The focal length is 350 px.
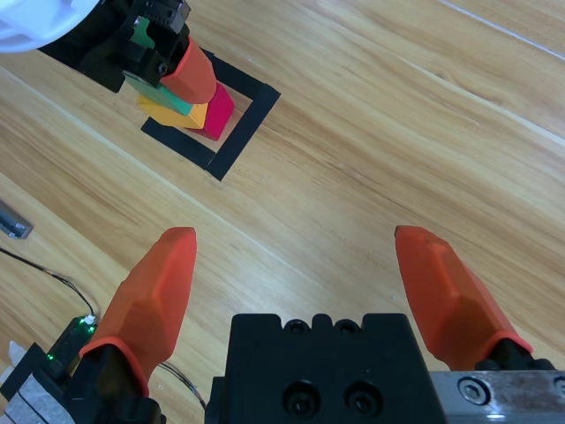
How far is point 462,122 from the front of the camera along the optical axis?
30.5cm

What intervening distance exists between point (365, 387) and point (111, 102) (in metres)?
0.377

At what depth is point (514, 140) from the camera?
0.977 feet

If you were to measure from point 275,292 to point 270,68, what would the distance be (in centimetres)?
21.4

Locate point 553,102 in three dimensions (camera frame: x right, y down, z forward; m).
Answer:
(0.236, -0.102, 0.297)

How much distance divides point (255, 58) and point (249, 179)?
0.401ft

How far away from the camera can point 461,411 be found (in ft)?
0.221

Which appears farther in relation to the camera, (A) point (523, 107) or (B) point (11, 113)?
(B) point (11, 113)

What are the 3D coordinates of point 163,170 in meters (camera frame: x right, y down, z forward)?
(-0.115, -0.047, 0.336)

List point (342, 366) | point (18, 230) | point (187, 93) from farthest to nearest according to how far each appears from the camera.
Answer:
point (18, 230), point (187, 93), point (342, 366)

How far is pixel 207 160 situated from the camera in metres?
0.332

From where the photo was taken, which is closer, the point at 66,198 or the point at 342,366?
the point at 342,366

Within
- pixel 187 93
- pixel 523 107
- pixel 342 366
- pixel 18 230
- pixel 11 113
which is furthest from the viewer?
pixel 11 113

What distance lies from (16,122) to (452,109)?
1.444 ft

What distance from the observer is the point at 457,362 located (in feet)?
0.331

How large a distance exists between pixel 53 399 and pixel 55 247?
138mm

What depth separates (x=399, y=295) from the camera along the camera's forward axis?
0.964 feet

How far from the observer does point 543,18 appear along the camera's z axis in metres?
0.308

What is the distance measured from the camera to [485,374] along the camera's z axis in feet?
0.239

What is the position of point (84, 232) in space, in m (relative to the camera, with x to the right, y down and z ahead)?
(-0.195, 0.013, 0.338)

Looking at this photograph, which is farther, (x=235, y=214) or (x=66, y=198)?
(x=66, y=198)

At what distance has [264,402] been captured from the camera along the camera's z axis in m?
0.064

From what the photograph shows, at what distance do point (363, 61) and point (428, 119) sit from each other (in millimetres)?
82
